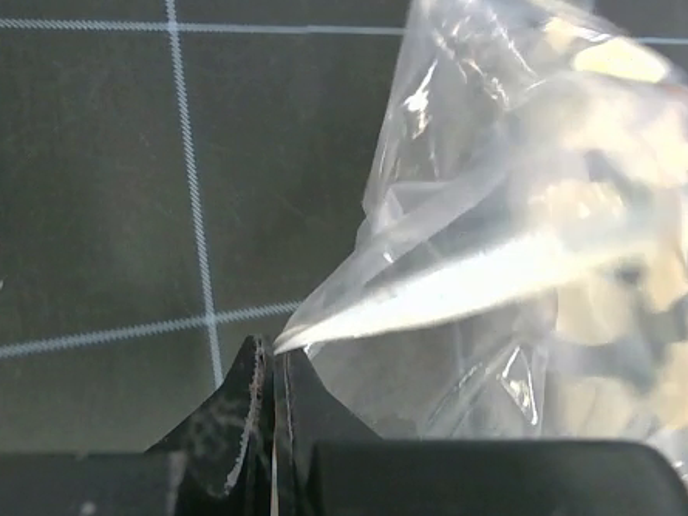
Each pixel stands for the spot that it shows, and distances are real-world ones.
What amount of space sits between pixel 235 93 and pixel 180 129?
26mm

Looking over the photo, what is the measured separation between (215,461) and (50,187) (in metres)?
0.155

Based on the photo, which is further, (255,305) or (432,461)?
(255,305)

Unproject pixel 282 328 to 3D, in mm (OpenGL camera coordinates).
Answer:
(-24, -27, -233)

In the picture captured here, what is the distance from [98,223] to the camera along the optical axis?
204 millimetres

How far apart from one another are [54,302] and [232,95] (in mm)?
100

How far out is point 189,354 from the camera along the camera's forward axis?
0.216 meters

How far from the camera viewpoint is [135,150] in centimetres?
21.1

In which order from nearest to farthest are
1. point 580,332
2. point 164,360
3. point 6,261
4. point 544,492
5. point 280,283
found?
1. point 544,492
2. point 6,261
3. point 164,360
4. point 280,283
5. point 580,332

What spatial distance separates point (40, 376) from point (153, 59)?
0.118 metres

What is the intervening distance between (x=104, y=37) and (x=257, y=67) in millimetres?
57

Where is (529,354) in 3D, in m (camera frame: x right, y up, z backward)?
(0.080, -0.042, -0.271)

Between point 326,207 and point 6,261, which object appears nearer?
point 6,261

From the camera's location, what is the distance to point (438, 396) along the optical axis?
26.6 centimetres

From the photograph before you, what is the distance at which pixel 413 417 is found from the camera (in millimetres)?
261

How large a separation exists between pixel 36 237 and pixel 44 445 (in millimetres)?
70

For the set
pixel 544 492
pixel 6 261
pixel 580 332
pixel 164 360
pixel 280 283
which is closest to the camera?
pixel 544 492

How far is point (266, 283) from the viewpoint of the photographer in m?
0.231

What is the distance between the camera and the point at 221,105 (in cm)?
22.7

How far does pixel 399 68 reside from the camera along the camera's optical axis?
265 millimetres

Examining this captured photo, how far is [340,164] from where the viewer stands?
24.9 cm

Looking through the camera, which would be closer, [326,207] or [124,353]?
[124,353]

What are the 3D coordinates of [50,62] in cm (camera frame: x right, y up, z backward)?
(-10.0, 6.7, -20.0)
